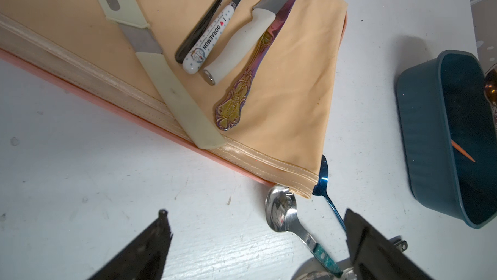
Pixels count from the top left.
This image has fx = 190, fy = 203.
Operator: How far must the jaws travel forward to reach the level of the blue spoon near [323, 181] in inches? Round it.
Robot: 4 in
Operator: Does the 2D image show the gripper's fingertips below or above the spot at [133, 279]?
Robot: above
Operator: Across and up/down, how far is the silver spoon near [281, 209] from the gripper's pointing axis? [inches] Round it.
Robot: right: 1 in / down: 3 in
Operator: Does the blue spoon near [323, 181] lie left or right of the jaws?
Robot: right
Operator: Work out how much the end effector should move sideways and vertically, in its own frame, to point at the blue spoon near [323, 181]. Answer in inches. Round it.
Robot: right: 3 in / down: 3 in
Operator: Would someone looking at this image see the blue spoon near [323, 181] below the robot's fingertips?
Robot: no
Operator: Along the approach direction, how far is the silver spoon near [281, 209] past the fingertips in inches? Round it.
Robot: 3 in
